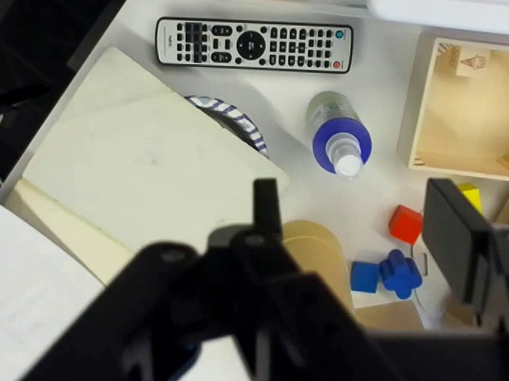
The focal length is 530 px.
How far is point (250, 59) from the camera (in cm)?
56.3
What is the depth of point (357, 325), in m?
0.090
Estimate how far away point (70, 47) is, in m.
1.247
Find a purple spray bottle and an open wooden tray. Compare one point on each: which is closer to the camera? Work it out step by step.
Purple spray bottle: pixel (342, 136), depth: about 45.6 cm
Open wooden tray: pixel (486, 107), depth: about 58.6 cm
Depths: 45.6 < 58.6
Answer: purple spray bottle
